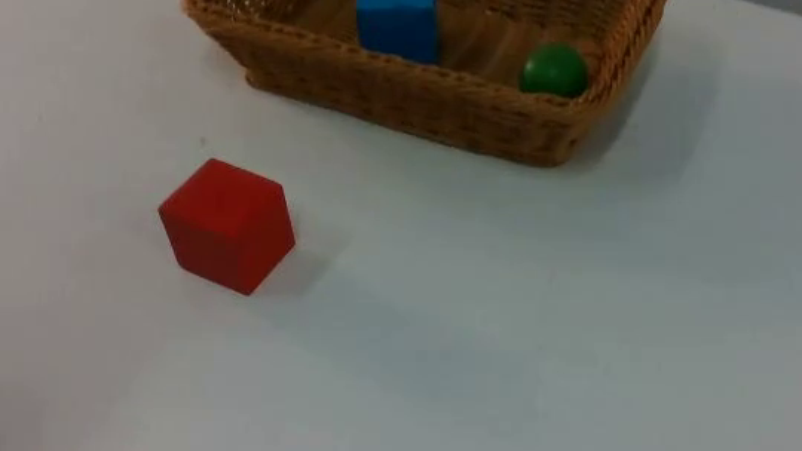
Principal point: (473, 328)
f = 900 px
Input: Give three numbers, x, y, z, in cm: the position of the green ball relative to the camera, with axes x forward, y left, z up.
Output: (57.1, -5.2, 16.3)
